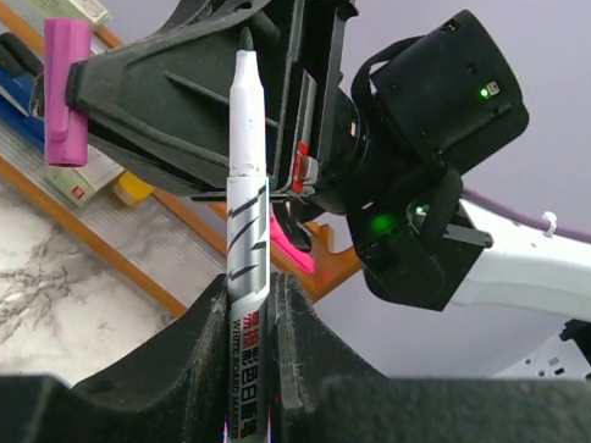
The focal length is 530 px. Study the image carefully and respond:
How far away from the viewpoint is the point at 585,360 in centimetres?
45.5

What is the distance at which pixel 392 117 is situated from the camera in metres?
0.272

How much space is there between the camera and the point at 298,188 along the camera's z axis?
0.199m

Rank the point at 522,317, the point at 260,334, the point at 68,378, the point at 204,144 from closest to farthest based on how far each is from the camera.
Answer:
the point at 260,334 → the point at 204,144 → the point at 68,378 → the point at 522,317

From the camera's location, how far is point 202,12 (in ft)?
0.685

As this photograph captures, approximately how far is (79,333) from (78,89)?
0.427 metres

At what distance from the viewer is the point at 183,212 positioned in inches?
29.18

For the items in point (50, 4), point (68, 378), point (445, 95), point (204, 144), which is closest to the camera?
point (204, 144)

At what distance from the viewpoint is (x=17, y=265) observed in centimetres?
50.4

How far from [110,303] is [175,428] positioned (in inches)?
21.16

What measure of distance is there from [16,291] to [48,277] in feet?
0.131

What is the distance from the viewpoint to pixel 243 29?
17.6cm

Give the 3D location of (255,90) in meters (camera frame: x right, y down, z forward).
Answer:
(-0.011, -0.034, 0.138)

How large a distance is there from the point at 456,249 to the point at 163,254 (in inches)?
17.67

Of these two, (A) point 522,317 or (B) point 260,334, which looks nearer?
(B) point 260,334

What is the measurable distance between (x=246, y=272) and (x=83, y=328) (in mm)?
448

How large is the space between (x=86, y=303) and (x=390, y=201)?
14.52 inches

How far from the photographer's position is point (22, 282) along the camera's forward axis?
0.495 metres

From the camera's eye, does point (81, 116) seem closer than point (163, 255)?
Yes

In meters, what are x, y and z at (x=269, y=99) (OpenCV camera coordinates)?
(-0.010, -0.046, 0.199)

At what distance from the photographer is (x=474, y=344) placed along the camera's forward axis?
2.692ft

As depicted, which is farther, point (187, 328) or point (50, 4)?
point (50, 4)

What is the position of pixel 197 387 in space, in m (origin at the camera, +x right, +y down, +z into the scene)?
(-0.014, 0.024, 0.077)
